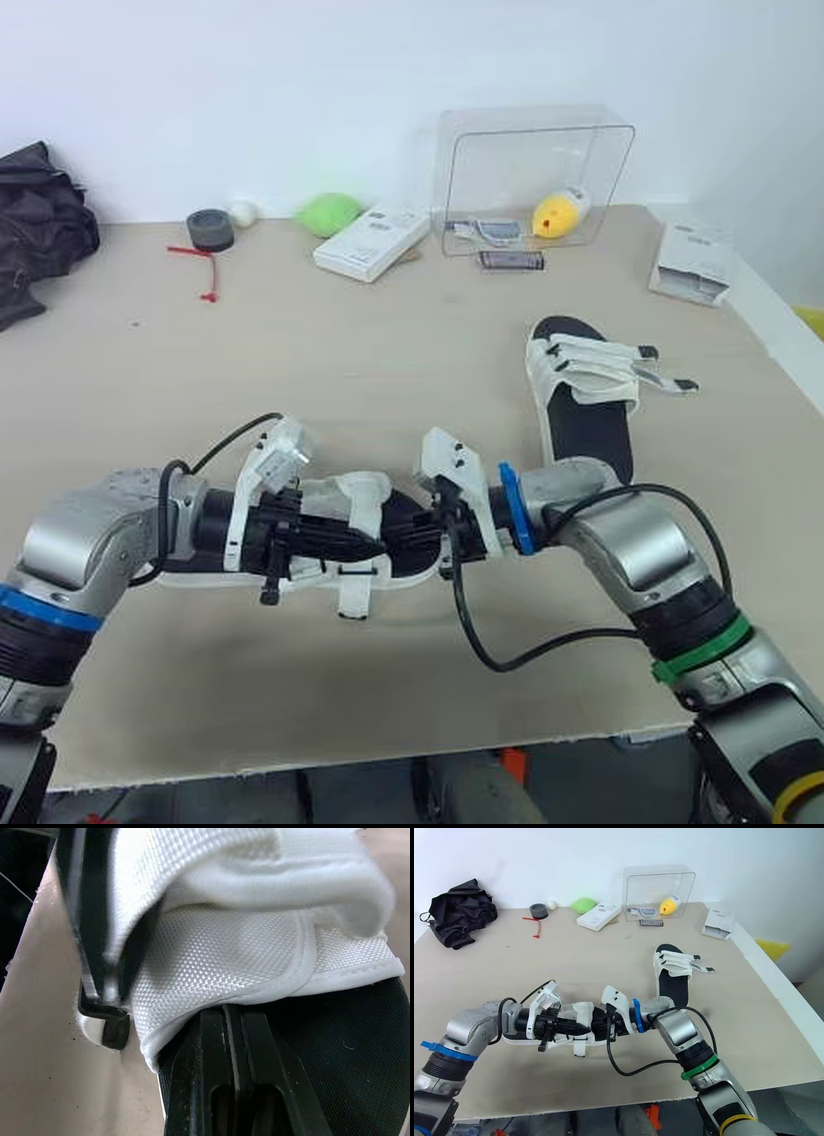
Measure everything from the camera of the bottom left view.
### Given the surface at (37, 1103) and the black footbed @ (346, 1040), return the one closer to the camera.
The black footbed @ (346, 1040)

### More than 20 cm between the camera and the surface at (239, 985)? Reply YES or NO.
NO

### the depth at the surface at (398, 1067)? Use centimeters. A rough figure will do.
Around 8 cm

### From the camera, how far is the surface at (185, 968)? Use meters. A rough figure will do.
Around 0.08 m

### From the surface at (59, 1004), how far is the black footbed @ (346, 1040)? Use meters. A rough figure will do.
Around 0.14 m

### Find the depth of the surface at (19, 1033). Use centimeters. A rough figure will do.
Around 13 cm

